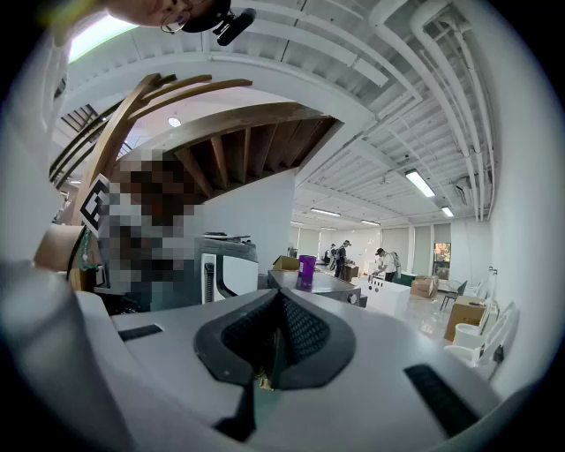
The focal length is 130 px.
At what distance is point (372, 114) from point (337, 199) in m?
2.755

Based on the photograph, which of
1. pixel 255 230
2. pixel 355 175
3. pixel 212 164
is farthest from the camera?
pixel 355 175

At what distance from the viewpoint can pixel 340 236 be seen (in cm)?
543.2

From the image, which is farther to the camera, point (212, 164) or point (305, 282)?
point (212, 164)

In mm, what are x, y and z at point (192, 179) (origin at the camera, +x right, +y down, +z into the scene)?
(-944, -449, 1167)

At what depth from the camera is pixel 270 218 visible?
214.7 centimetres

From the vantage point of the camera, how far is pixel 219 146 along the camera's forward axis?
1001mm

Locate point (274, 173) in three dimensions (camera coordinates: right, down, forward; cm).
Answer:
(-17.0, -83.9, 214.7)

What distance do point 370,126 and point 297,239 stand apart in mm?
4649

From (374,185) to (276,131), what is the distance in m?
2.639

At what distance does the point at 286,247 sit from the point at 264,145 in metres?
1.585

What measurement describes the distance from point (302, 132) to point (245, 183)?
3.622 ft

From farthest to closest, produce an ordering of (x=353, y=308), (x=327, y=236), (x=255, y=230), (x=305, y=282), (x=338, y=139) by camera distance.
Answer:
(x=327, y=236) > (x=255, y=230) > (x=338, y=139) > (x=305, y=282) > (x=353, y=308)

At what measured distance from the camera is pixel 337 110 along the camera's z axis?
0.996 meters

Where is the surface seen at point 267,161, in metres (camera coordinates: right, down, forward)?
(-0.265, -0.916, 1.837)

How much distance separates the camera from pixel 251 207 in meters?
2.029

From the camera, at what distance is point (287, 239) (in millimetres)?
2249

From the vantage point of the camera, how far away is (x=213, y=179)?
1549mm

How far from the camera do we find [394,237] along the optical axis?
15.317ft

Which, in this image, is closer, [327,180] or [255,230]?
[255,230]

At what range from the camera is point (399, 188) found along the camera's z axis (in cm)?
252.3

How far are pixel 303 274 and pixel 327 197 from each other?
9.422 ft

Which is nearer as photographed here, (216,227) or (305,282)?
(305,282)
